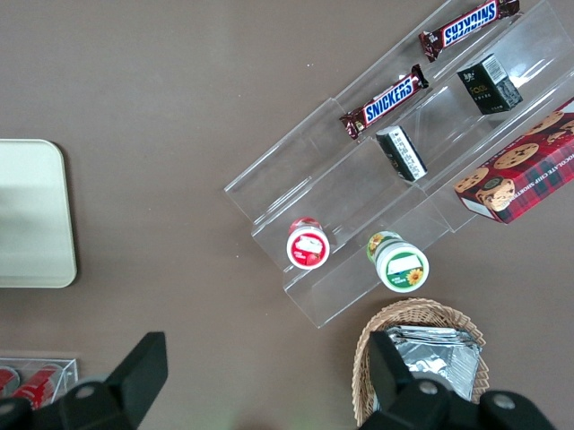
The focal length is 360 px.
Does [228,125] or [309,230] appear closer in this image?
[309,230]

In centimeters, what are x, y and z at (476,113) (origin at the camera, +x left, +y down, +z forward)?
(-29.3, -15.8, 56.9)

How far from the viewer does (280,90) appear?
0.567m

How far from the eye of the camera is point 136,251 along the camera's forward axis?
619mm

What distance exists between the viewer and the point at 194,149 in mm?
584

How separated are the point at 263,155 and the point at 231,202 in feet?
0.319

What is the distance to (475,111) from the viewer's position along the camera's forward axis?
0.570 meters

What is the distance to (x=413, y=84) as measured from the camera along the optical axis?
477mm

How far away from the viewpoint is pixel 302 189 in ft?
1.920

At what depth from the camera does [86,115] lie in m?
0.571

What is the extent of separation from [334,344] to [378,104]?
1.406 feet

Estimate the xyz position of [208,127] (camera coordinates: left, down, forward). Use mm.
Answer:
(136, -138, 577)

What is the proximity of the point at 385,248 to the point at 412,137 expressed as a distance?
0.880 feet

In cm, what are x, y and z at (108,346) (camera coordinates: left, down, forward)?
(33.6, 24.6, 65.6)

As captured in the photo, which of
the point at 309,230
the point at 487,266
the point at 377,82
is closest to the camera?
the point at 309,230

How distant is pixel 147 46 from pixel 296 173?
302mm

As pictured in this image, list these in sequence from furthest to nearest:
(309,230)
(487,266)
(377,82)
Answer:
(487,266) > (377,82) > (309,230)

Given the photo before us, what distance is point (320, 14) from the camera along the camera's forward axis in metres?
0.546

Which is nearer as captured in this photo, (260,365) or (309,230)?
(309,230)

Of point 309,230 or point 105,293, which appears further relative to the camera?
point 105,293

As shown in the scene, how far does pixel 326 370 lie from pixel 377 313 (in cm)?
14.4

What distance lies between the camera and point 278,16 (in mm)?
545

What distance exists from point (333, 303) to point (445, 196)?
0.227 m
